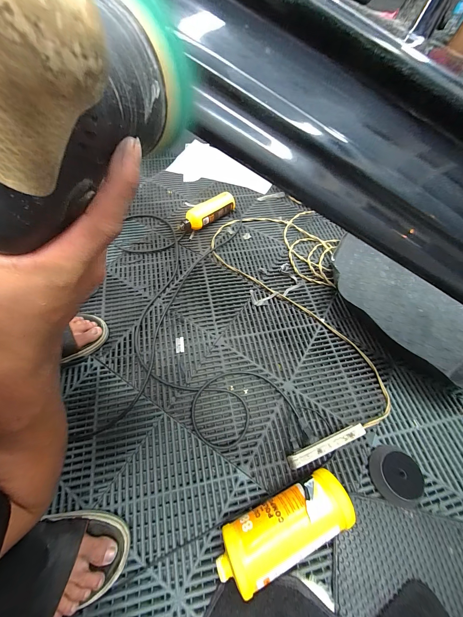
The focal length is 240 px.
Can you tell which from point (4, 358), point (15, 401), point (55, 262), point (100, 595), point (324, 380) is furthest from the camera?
point (324, 380)

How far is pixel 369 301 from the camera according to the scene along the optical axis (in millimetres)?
641

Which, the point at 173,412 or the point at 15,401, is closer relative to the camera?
the point at 15,401

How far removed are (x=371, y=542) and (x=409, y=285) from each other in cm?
58.5

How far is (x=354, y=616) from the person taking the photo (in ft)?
1.15

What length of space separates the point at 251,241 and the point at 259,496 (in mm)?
642

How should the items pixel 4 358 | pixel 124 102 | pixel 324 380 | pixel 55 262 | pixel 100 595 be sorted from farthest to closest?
pixel 324 380
pixel 100 595
pixel 4 358
pixel 55 262
pixel 124 102

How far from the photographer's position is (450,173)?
0.592 ft

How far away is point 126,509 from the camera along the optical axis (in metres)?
0.43

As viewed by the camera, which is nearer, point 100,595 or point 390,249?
point 390,249

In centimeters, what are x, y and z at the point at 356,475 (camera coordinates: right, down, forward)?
(23.7, 31.5, 45.6)

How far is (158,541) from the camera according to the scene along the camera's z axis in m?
0.41

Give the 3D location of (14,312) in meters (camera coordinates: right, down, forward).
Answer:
(-0.129, 0.003, 0.143)

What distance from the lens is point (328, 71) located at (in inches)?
6.72

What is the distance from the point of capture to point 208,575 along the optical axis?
0.38 metres

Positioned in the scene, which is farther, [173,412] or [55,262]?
[173,412]

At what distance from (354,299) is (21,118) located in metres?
0.69

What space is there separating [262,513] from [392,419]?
1.087ft

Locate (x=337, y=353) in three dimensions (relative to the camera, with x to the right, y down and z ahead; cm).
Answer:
(25.8, 10.8, 58.4)

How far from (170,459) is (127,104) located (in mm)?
533

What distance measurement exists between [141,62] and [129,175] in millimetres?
54

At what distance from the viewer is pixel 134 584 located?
374 mm

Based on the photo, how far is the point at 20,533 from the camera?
0.718 ft
